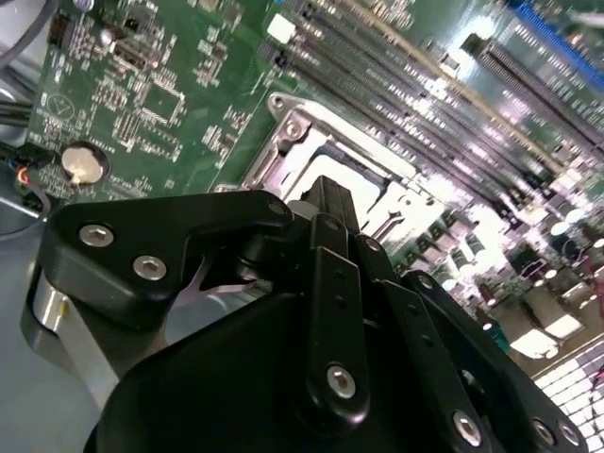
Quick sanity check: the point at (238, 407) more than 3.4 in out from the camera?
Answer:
No
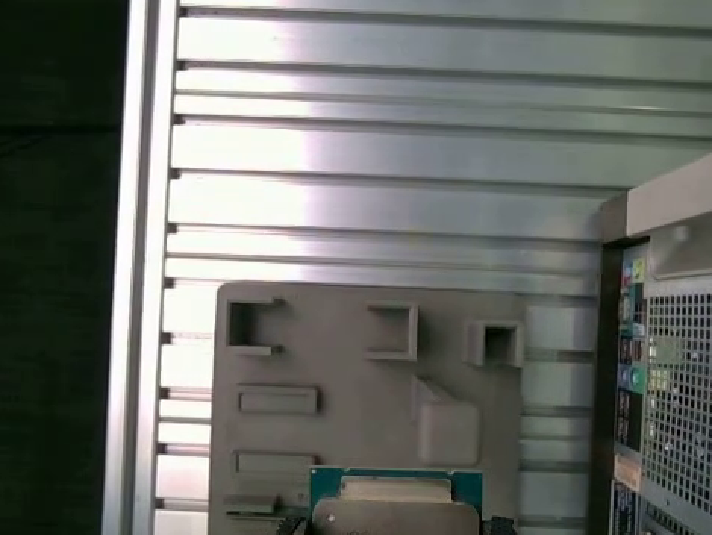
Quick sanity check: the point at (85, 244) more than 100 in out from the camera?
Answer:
No
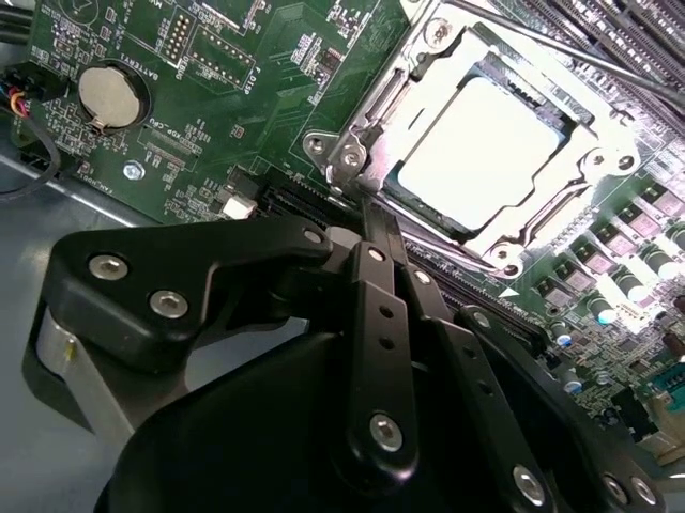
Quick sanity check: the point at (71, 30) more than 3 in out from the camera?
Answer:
Yes
